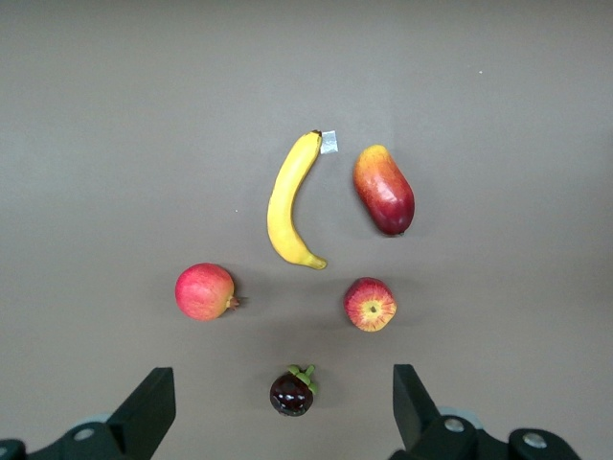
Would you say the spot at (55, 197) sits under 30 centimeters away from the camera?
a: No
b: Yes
a
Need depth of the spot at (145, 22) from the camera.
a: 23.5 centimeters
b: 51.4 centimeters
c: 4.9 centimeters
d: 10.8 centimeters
b
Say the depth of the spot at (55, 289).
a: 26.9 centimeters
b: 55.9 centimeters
b
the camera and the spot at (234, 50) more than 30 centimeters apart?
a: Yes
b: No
a
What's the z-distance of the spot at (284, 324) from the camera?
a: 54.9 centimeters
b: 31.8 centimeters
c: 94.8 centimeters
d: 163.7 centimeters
a
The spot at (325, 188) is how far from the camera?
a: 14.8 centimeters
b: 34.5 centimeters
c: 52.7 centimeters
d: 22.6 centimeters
c
